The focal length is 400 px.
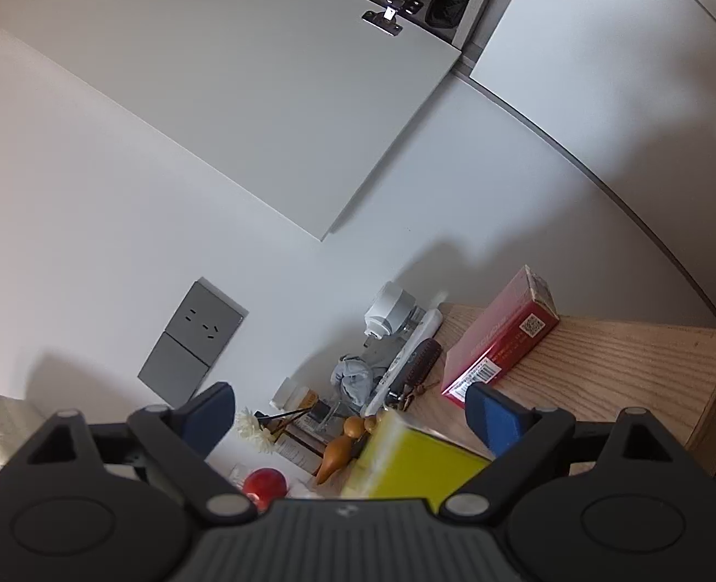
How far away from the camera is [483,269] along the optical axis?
0.54m

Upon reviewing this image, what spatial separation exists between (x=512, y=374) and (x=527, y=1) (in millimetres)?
377

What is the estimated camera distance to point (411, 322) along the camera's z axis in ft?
1.56

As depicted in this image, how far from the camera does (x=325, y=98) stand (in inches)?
19.82

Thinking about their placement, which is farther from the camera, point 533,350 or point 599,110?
point 599,110

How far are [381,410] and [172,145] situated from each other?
0.46 metres

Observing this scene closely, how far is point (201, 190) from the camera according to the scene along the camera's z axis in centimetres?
52.3

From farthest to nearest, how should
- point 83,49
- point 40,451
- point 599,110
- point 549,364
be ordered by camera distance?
point 83,49, point 599,110, point 549,364, point 40,451

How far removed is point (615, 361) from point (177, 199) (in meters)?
0.55

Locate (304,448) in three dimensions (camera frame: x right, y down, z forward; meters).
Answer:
(-0.064, 0.193, 0.472)

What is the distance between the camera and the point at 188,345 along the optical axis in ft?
1.70

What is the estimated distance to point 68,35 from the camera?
1.612 feet

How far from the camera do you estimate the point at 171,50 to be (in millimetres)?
496

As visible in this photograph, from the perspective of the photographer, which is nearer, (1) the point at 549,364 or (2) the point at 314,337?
(1) the point at 549,364

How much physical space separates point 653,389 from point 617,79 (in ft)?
1.29

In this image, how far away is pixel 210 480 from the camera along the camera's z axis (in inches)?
2.51

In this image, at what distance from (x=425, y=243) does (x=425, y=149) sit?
0.13 metres

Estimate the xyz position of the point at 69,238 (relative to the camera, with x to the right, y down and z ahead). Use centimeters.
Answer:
(-44.7, -8.1, 51.7)

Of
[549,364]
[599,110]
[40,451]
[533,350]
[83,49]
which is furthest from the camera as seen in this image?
[83,49]

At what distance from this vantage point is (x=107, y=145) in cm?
51.9

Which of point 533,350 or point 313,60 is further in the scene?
point 313,60

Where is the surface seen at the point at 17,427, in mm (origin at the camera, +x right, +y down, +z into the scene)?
(-515, 211, 434)

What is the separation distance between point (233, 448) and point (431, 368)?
1.054 feet
